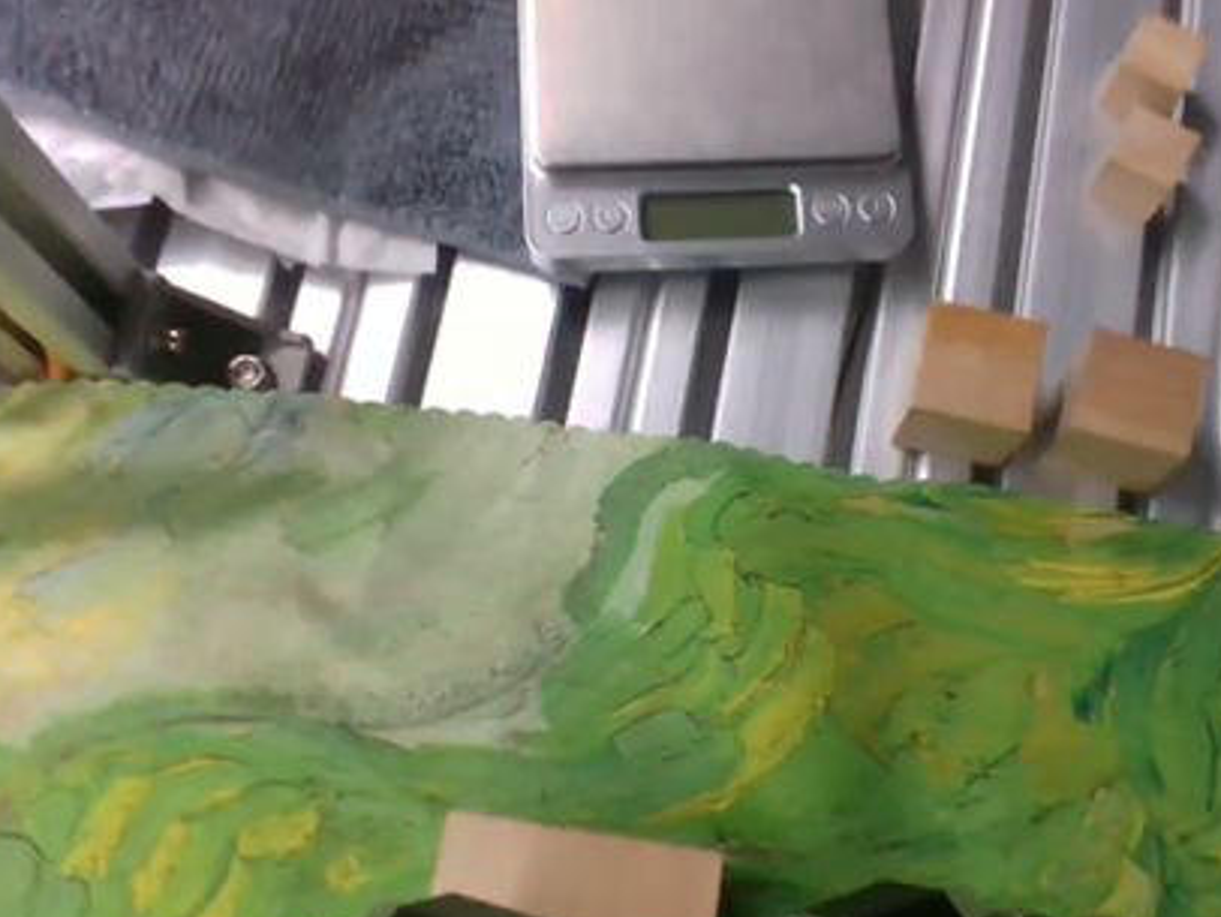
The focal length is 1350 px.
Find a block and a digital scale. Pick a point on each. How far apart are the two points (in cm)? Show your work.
Block: at (981, 350), depth ≈ 34.9 cm
Digital scale: at (717, 145), depth ≈ 37.1 cm
Difference in the image plane ≈ 8.9 cm
Depth difference = 37.1 - 34.9 = 2.2 cm
Straight-line distance = sqrt(difference in the image plane^2 + depth difference^2) = sqrt(8.9^2 + 2.2^2) = 9.2 cm
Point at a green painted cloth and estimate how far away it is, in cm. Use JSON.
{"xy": [160, 635], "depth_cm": 34.8}
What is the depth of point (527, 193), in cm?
37.0
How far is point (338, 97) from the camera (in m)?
0.38
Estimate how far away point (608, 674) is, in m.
0.35
